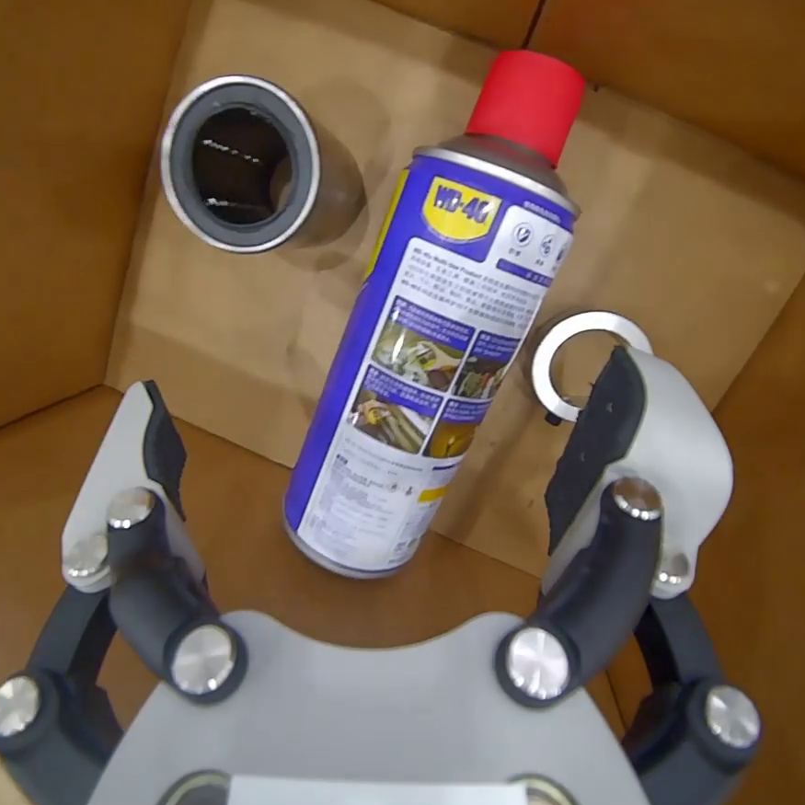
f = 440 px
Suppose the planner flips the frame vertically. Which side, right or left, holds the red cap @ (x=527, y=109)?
Right.

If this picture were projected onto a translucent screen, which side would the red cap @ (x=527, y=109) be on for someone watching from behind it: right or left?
Left.

